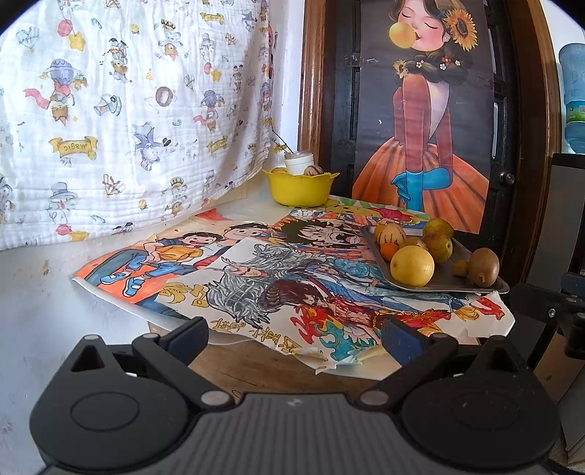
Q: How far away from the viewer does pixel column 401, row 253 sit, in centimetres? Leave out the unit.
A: 31.9
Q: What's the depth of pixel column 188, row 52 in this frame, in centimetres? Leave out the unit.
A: 35.2
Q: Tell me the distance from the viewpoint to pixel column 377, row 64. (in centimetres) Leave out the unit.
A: 86.8
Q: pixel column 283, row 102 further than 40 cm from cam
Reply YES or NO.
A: YES
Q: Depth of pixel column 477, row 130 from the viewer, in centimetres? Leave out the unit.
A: 84.6
